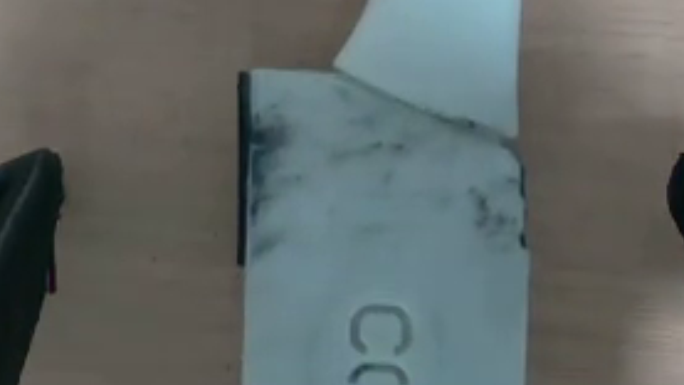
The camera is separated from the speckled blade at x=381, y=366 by 124 mm.
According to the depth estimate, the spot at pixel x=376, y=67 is 135 mm from the camera.
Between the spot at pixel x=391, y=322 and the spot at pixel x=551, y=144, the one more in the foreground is the spot at pixel x=391, y=322.
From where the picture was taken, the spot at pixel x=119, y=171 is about 144 mm away.
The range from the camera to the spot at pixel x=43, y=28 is 146 mm.
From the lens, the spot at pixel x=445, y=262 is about 126 mm away.
